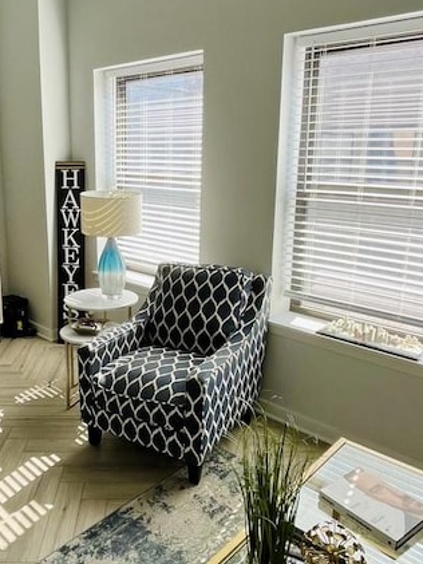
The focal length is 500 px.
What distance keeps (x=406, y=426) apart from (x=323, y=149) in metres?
1.41

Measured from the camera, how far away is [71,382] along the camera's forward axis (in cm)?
298

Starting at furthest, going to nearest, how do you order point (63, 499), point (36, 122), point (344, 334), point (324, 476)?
1. point (36, 122)
2. point (344, 334)
3. point (63, 499)
4. point (324, 476)

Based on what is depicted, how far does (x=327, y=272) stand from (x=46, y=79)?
246 centimetres

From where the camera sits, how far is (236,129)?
9.19 feet

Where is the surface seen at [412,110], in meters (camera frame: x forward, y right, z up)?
(2.36, 0.91, 0.80)

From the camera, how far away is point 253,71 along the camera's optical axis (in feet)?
8.76

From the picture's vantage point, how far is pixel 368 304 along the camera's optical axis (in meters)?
2.68

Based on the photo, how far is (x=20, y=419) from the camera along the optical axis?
2.76 metres

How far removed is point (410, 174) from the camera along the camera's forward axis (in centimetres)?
242

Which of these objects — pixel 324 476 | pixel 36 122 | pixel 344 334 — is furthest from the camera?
pixel 36 122

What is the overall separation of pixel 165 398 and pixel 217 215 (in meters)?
1.22

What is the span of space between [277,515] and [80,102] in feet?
10.8

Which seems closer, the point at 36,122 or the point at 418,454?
the point at 418,454

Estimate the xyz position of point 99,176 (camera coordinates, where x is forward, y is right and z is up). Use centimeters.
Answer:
(374, -88, 83)

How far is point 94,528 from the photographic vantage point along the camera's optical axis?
2030 millimetres

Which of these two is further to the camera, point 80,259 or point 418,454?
point 80,259

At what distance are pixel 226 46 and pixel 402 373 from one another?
1.93 meters

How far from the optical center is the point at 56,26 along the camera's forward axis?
11.5 feet

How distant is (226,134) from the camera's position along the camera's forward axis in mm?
2849

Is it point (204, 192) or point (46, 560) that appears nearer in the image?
point (46, 560)

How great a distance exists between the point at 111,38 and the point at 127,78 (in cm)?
30

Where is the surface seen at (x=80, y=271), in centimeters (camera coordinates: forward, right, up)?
(397, -108, 10)
